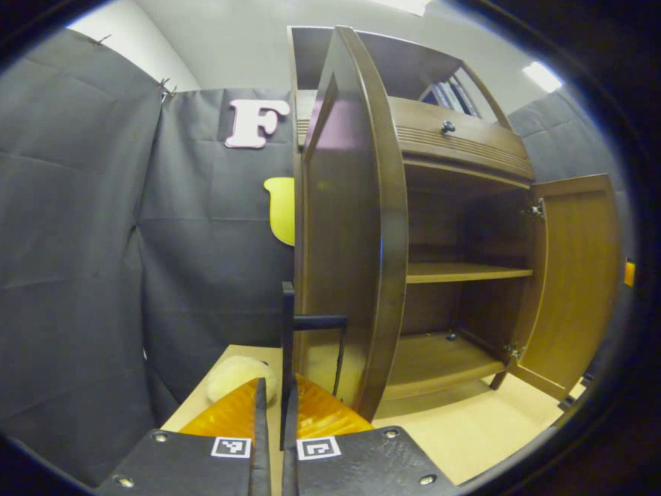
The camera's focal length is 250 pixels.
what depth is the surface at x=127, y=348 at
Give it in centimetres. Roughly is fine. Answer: 54cm
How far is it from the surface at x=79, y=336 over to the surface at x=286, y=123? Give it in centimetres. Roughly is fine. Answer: 125cm
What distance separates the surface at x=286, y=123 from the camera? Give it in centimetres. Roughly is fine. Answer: 96cm
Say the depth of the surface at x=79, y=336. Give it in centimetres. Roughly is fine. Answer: 36cm
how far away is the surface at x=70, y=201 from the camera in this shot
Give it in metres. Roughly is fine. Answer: 0.38m
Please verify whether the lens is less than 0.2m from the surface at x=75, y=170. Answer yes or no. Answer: No
